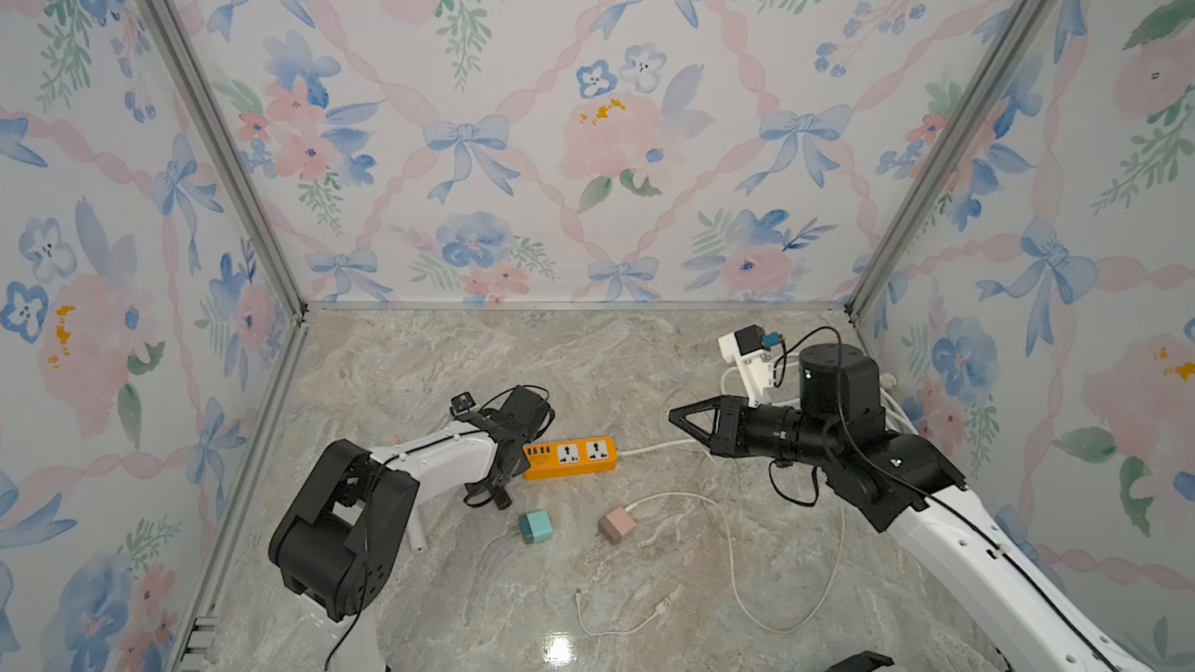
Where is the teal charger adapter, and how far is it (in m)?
(536, 526), 0.906 m
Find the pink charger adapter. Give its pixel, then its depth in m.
(613, 526), 0.903 m
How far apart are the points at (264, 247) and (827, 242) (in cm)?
108.5
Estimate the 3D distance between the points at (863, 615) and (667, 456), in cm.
36.1
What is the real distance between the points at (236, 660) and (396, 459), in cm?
50.0
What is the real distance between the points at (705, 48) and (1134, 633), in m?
0.915
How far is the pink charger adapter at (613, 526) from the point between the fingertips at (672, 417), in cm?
26.4
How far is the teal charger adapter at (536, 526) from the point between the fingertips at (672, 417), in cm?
31.2
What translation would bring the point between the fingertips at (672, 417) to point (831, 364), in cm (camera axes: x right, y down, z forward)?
11.4, -6.5, -16.6
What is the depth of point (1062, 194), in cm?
78.4
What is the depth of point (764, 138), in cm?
98.4
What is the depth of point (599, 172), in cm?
103.3
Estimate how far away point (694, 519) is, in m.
0.941
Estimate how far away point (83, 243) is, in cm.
68.0
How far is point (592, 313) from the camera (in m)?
1.220
